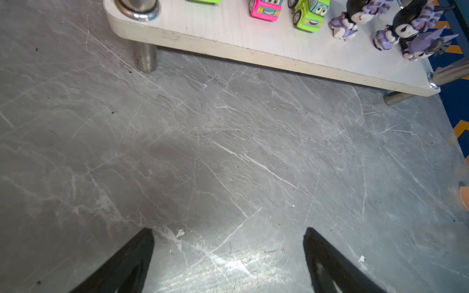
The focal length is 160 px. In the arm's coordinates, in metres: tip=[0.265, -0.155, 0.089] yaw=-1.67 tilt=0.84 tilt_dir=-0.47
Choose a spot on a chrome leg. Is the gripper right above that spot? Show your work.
Chrome leg: pixel (144, 49)
Going straight down, the gripper lands at: (200, 220)
Error right in the image: about -0.066 m
Error up in the image: about 0.142 m
Image right, in the arm's axes = (cos(yaw), sin(yaw)) = (cos(-1.67), sin(-1.67)) = (-0.099, -0.995)
Image up, in the arm's axes = (-sin(yaw), cos(yaw)) = (0.995, -0.099)
Move = error right * image right + error up * image up = -0.066 * (-0.099, -0.995) + 0.142 * (0.995, -0.099) = (0.148, 0.052) m
Target = tip + move = (0.265, -0.155) + (0.148, 0.052) = (0.413, -0.103) m
Distance to move = sqrt(0.148^2 + 0.052^2) = 0.157 m
Lined up (within 0.02 m)? 0.157 >= 0.02, so no
